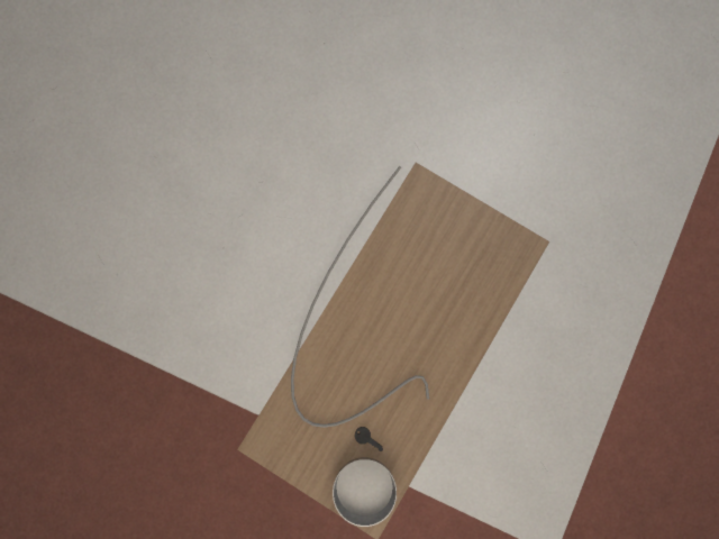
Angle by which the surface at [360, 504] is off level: 0°
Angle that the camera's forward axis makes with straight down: 5°
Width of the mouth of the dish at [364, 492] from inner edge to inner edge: 7.4 cm
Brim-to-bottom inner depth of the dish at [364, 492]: 1.3 cm
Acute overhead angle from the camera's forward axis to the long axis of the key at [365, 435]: 47°
